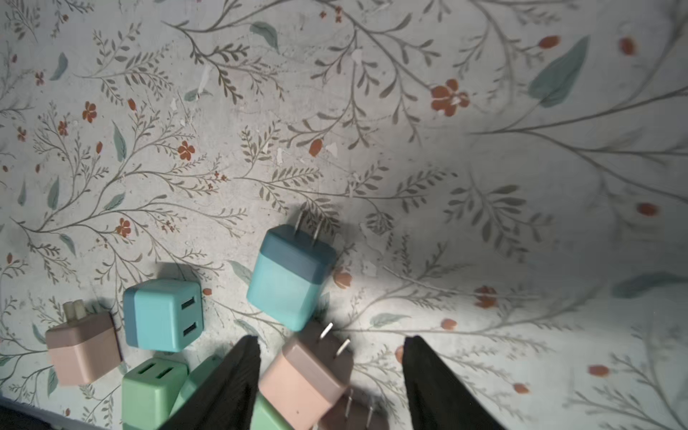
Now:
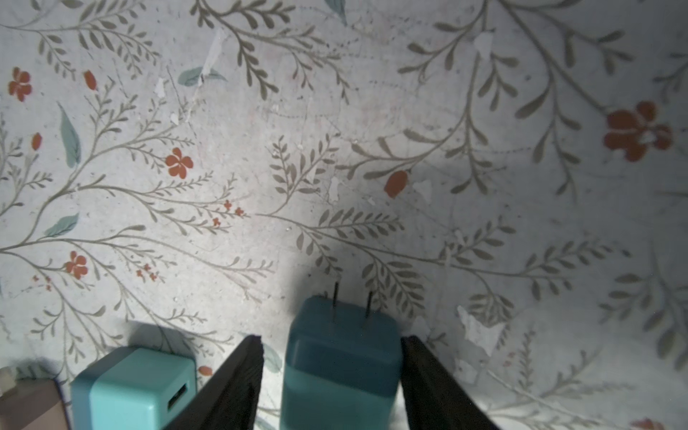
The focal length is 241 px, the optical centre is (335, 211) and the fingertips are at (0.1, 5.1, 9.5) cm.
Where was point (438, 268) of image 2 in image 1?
[345, 199]
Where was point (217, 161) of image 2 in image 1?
[209, 146]
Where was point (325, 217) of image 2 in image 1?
[276, 174]
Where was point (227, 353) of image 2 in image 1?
[220, 276]
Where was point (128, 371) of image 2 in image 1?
[156, 285]
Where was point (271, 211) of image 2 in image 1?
[243, 175]
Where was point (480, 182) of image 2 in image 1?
[364, 140]
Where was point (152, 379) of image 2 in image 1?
[171, 288]
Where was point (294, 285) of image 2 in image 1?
[260, 222]
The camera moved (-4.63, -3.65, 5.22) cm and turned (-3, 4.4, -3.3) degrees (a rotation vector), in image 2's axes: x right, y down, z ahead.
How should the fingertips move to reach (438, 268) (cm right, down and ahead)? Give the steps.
In image 1: (345, 199)
Lens distortion: small
Without the rotation = (345, 199) rotated by (3, -4.4, 3.3) degrees = (328, 186)
Shift in x = 328 − 438 = -110 px
Pixels from centre = 328 − 335 = -7 px
Depth = (focal length × move right − pixels from centre × move ahead) / shift = (241 × (-4.63) − (-7) × 5.22) / (-110) = (-1115.83 − (-36.54)) / (-110) = -1079.29 / (-110) = 9.8 cm
Right of the camera = (x − centre x) × depth / focal length = (438 − 335) × 9.8 / 241 = 4.2 cm
Down from the camera = (y − centre y) × depth / focal length = (268 − 211) × 9.8 / 241 = 2.3 cm
Offset = (right, down, depth) − fingertips = (4.2, 2.3, 9.8) − (0.1, 5.1, 9.5) = (4.1, -2.8, 0.3) cm
Would the fingertips close on that exact spot? no
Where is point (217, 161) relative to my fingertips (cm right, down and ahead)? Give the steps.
In image 1: (209, 146)
Lens distortion: small, but non-square pixels can throw off triangulation
Depth by eye ≈ 11.2 cm
Right of the camera = (x − centre x) × depth / focal length = (217 − 335) × 11.2 / 241 = -5.5 cm
Down from the camera = (y − centre y) × depth / focal length = (161 − 211) × 11.2 / 241 = -2.3 cm
Offset = (right, down, depth) − fingertips = (-5.5, -2.3, 11.2) − (0.1, 5.1, 9.5) = (-5.6, -7.4, 1.7) cm
Would the fingertips close on that exact spot? no
